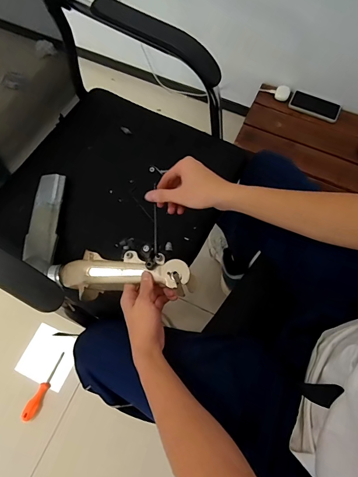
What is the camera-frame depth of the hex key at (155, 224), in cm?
53.9
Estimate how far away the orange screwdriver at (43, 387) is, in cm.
98.3
